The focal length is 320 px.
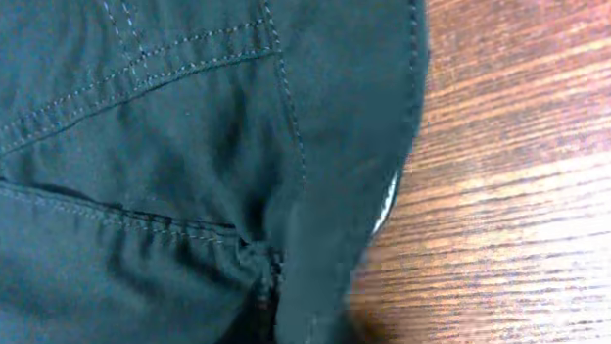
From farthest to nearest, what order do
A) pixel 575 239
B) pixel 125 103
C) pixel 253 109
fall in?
pixel 125 103
pixel 253 109
pixel 575 239

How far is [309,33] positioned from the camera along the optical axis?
112 millimetres

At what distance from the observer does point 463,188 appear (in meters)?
0.090

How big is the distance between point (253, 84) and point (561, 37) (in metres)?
0.096

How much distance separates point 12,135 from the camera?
164mm

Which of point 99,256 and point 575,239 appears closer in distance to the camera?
point 575,239

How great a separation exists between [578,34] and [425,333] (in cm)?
9.1

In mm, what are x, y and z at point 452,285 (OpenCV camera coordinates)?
(41, 32, 89)

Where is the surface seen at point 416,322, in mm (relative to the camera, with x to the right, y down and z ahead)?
(32, 43, 91)

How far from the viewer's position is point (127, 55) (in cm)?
14.4

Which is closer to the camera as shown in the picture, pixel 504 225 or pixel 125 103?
pixel 504 225

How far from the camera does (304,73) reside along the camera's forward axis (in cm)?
11.1

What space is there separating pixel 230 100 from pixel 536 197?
4.10 inches

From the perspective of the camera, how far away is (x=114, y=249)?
0.135m

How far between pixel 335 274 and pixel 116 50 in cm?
14.2

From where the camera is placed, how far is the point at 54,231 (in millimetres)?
149

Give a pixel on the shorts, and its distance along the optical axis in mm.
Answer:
[185,143], 127 mm

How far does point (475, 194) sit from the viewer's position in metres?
0.089
